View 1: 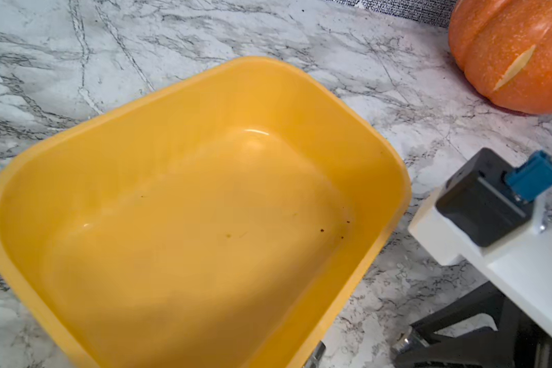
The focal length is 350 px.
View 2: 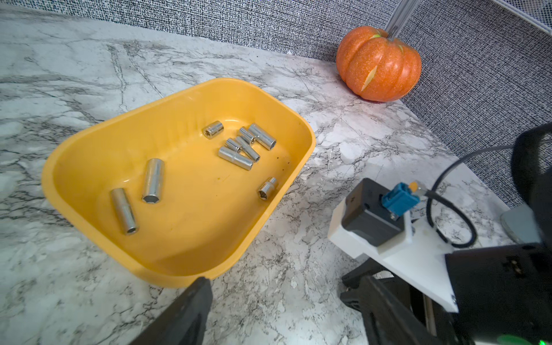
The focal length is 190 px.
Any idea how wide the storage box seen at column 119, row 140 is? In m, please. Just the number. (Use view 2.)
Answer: 0.157
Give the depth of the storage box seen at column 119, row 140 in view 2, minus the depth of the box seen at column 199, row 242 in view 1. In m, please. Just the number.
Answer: -0.054
